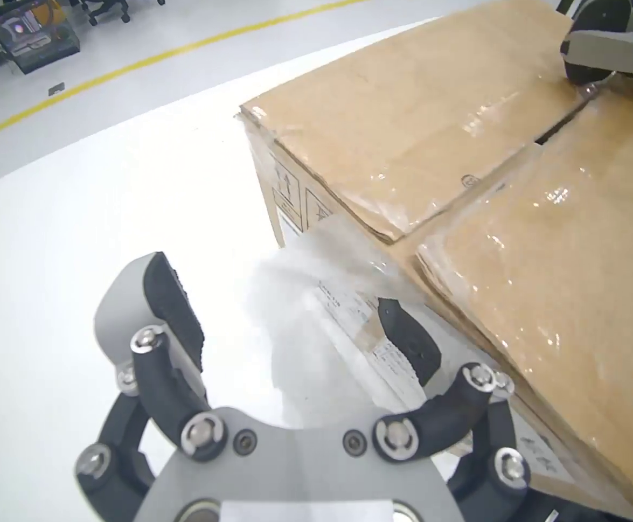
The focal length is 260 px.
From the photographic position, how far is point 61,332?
0.242 m

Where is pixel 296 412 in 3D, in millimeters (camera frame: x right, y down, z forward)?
(-17, 130, 217)

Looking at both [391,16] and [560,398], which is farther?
[391,16]

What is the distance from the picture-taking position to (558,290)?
0.092 m

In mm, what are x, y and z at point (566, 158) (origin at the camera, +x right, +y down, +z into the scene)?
(121, -49, 121)

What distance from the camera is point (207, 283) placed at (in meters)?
0.269

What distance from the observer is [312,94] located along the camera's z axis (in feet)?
0.472

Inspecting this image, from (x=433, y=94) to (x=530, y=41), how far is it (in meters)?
0.122

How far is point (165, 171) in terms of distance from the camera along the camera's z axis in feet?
1.108

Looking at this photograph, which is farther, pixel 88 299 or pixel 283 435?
pixel 88 299

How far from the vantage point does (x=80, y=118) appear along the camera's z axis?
134.6 centimetres

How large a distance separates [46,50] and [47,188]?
2.545m

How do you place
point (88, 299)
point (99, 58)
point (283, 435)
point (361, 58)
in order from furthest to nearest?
1. point (99, 58)
2. point (88, 299)
3. point (361, 58)
4. point (283, 435)

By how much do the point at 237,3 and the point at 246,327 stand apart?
2947 mm

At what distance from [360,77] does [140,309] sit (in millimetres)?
167

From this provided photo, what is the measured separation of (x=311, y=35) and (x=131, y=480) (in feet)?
7.852

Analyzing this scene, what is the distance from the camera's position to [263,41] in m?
1.732

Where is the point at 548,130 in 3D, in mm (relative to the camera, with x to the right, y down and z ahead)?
(130, -73, 140)

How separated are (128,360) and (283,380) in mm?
173

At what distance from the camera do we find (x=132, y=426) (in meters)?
0.071

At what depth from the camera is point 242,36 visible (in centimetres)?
175.9

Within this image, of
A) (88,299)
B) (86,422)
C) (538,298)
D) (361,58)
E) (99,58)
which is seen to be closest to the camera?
(538,298)

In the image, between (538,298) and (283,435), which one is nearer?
(283,435)
